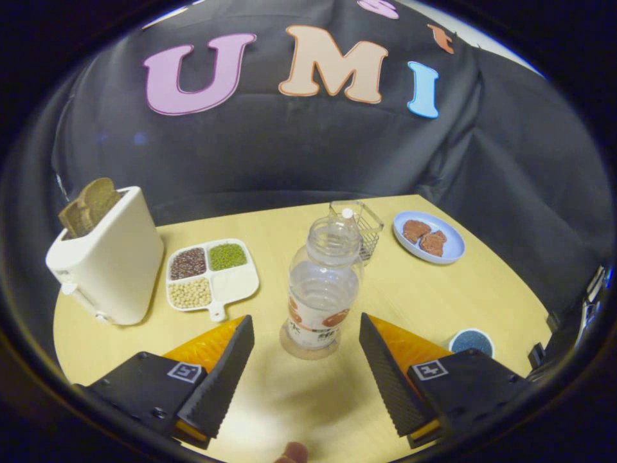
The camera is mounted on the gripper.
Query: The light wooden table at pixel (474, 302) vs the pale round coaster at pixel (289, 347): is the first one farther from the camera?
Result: yes
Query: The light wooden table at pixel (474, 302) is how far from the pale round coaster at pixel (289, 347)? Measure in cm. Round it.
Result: roughly 37 cm
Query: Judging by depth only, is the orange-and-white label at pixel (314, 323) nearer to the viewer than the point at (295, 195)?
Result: yes
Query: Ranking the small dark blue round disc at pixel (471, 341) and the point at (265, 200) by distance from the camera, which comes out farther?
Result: The point at (265, 200), by depth.
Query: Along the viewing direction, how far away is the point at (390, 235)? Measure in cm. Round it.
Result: 48 cm.
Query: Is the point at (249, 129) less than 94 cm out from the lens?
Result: yes
